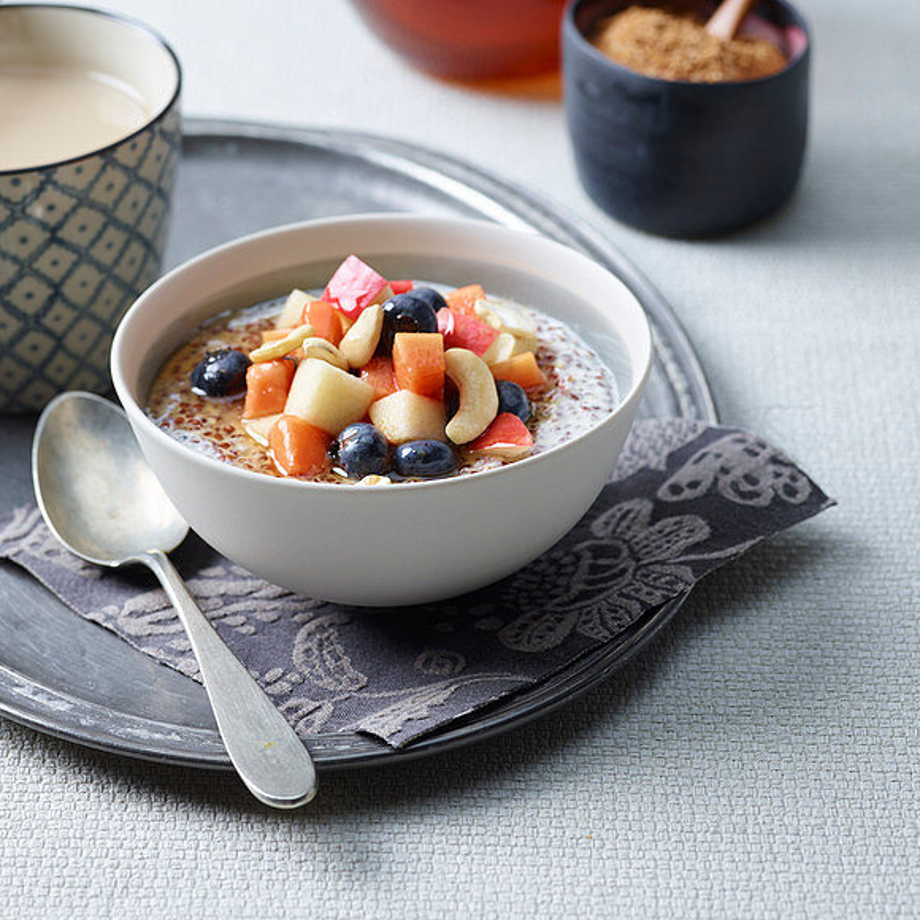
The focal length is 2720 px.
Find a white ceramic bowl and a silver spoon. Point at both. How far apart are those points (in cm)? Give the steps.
White ceramic bowl: pixel (411, 514), depth ~ 62.7 cm
Silver spoon: pixel (143, 532), depth ~ 69.7 cm
Gap across the image ~ 6.8 cm
Depth gap = 69.7 - 62.7 = 7.0 cm
Distance = sqrt(gap across the image**2 + depth gap**2) = sqrt(6.8**2 + 7.0**2) = 9.8 cm
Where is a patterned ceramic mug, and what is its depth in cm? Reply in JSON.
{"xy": [2, 232], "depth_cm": 73.2}
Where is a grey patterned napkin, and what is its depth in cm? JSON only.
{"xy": [473, 635], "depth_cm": 66.2}
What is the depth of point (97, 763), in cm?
64.3
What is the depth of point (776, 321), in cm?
79.9
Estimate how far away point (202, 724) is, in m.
0.644
